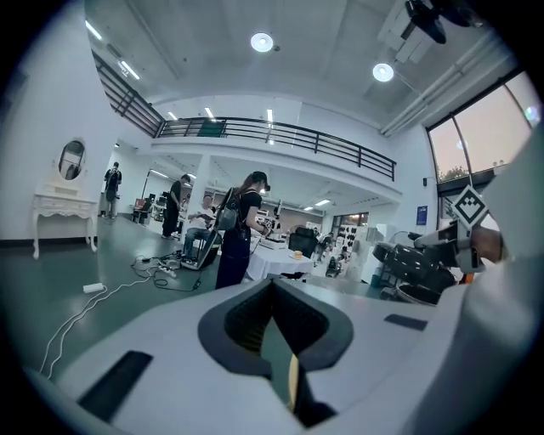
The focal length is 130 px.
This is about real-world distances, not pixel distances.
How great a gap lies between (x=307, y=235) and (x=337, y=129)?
329.2cm

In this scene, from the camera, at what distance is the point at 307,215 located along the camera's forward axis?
19.137ft

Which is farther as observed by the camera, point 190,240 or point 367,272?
point 367,272

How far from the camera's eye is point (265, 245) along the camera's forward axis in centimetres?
160.2

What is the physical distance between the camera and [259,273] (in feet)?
3.40

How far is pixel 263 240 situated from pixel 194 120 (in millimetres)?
4291

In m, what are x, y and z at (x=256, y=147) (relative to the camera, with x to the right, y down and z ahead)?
(-0.319, -1.608, 2.725)

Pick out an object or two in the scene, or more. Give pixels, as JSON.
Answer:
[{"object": "lifted lid", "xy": [416, 260]}]

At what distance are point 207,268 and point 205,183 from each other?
2.05 m

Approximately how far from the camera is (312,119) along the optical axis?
3.11 m

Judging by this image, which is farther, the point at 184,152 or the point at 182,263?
the point at 184,152

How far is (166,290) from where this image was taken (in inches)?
43.75

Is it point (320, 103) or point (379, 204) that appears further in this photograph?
point (379, 204)

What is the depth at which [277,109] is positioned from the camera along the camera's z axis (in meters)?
4.05

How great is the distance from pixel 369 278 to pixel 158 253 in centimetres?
490.4

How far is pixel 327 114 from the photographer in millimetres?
3100

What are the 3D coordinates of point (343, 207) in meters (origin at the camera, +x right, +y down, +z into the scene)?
(3.248, -0.416, 5.190)

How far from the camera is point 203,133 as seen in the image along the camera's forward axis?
3.06m
